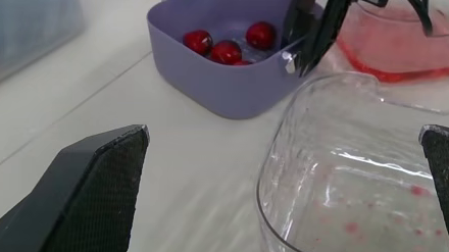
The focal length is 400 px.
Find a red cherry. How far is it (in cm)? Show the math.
Location: (260, 36)
Edge pixels: (247, 30), (275, 40)
Apparent size = √((275 - 247)² + (40 - 30)²) = 30 px
True size ≈ 3.1 cm
Distance from the camera = focal length · true size / apparent size = 400 · 3.1 / 30 = 41.3 cm
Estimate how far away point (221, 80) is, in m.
0.323
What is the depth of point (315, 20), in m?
0.336
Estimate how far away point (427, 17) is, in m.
0.328
